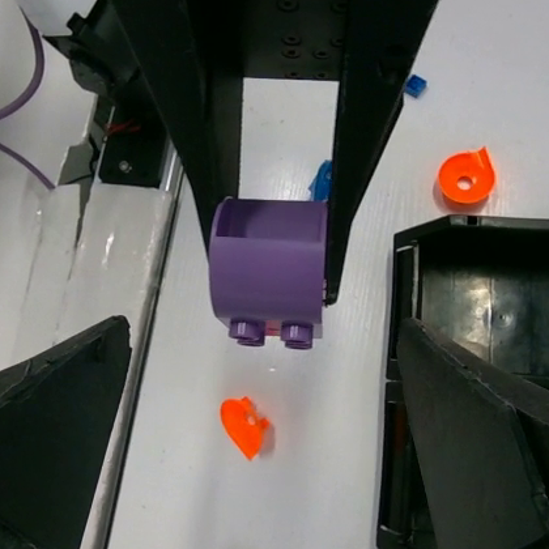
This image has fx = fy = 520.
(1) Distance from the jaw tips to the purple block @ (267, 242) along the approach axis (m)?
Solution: 0.014 m.
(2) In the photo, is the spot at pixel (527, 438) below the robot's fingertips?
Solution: Yes.
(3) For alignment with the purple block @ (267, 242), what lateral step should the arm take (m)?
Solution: Right 0.002 m.
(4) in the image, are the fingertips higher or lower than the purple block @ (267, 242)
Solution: Lower.
